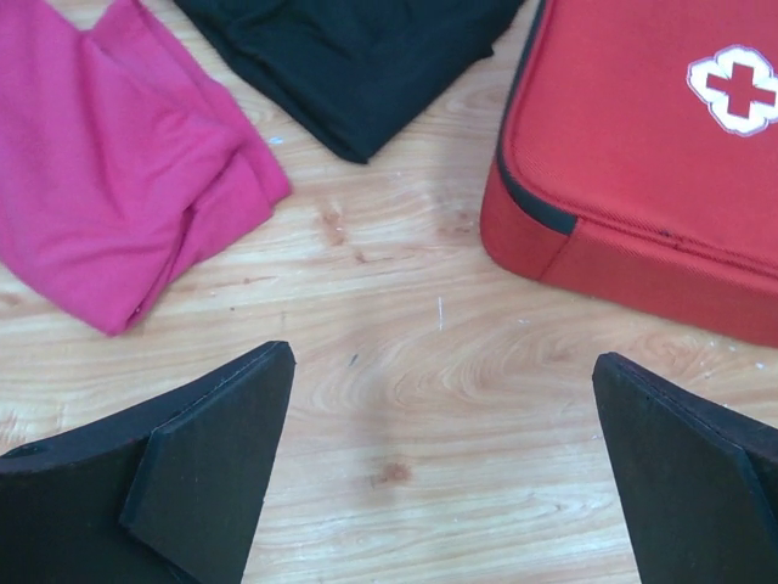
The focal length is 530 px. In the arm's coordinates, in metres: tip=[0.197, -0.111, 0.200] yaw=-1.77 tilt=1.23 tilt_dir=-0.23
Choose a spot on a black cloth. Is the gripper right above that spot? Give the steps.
Black cloth: at (353, 61)
Spot straight below the gripper: (419, 433)
Gap right in the picture: about -0.059 m
Gap up in the picture: about 0.263 m
Picture right, in the arm's axes = (cos(yaw), sin(yaw)) = (cos(-1.77), sin(-1.77)) = (-0.198, -0.980)
Picture up, in the arm's axes = (-sin(yaw), cos(yaw)) = (0.980, -0.198)
Move = gap right * picture right + gap up * picture up = -0.059 * (-0.198, -0.980) + 0.263 * (0.980, -0.198) = (0.269, 0.006) m
Goal = tip + move = (0.197, -0.111) + (0.269, 0.006) = (0.466, -0.105) m
Distance to move = sqrt(0.269^2 + 0.006^2) = 0.269 m
Lined up (within 0.02 m)? 0.269 >= 0.02, so no
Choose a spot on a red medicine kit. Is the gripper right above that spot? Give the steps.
Red medicine kit: at (715, 194)
Spot straight below the gripper: (419, 433)
Gap right in the picture: about 0.154 m
Gap up in the picture: about 0.119 m
Picture right, in the arm's axes = (cos(yaw), sin(yaw)) = (cos(-1.77), sin(-1.77)) = (-0.198, -0.980)
Picture up, in the arm's axes = (-sin(yaw), cos(yaw)) = (0.980, -0.198)
Move = gap right * picture right + gap up * picture up = 0.154 * (-0.198, -0.980) + 0.119 * (0.980, -0.198) = (0.086, -0.174) m
Goal = tip + move = (0.197, -0.111) + (0.086, -0.174) = (0.283, -0.285) m
Distance to move = sqrt(0.086^2 + (-0.174)^2) = 0.194 m
Lined up (within 0.02 m)? 0.194 >= 0.02, so no
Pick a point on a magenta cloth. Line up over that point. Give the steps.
Magenta cloth: at (99, 167)
Spot straight below the gripper: (419, 433)
Gap right in the picture: about -0.218 m
Gap up in the picture: about 0.161 m
Picture right, in the arm's axes = (cos(yaw), sin(yaw)) = (cos(-1.77), sin(-1.77)) = (-0.198, -0.980)
Picture up, in the arm's axes = (-sin(yaw), cos(yaw)) = (0.980, -0.198)
Move = gap right * picture right + gap up * picture up = -0.218 * (-0.198, -0.980) + 0.161 * (0.980, -0.198) = (0.201, 0.182) m
Goal = tip + move = (0.197, -0.111) + (0.201, 0.182) = (0.398, 0.071) m
Distance to move = sqrt(0.201^2 + 0.182^2) = 0.271 m
Lined up before moving (within 0.02 m)? 0.271 >= 0.02, so no
